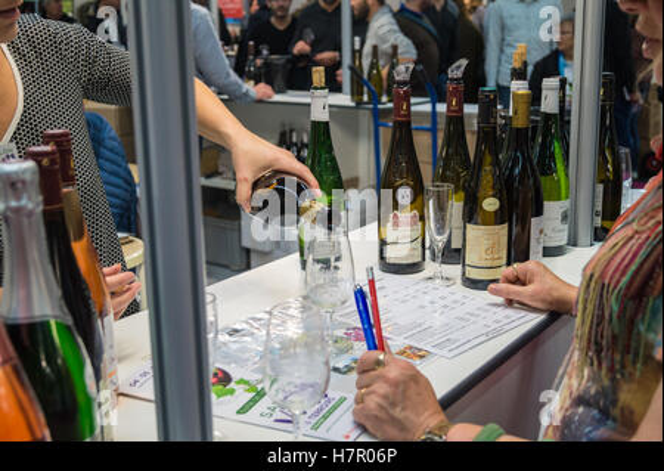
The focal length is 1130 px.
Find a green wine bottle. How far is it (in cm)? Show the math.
Position in the image: (402, 191)
Opposite edges: (402, 64), (402, 273)
Size in the image = 273 - 64 = 209 px
True size ≈ 31.8 cm
Depth = focal length * true size / size in the image = 1130 * 31.8 / 209 = 171.9 cm
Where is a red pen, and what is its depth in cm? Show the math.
Position in the image: (375, 309)
Opposite edges: (369, 267), (381, 350)
Size in the image = sqrt((381 - 369)^2 + (350 - 267)^2) = 84 px
True size ≈ 9.9 cm
Depth = focal length * true size / size in the image = 1130 * 9.9 / 84 = 133.2 cm
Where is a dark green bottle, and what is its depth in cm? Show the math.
Position in the image: (455, 160)
Opposite edges: (453, 263), (456, 62)
Size in the image = sqrt((456 - 453)^2 + (263 - 62)^2) = 201 px
True size ≈ 32.3 cm
Depth = focal length * true size / size in the image = 1130 * 32.3 / 201 = 181.6 cm
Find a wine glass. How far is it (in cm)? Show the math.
Position in the image: (295, 359)
Opposite edges: (295, 440), (297, 300)
Size in the image = sqrt((297 - 295)^2 + (440 - 300)^2) = 140 px
True size ≈ 14.0 cm
Depth = focal length * true size / size in the image = 1130 * 14.0 / 140 = 113.0 cm
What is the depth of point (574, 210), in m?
1.883
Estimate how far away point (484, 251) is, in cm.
160.5
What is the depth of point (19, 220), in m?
0.982
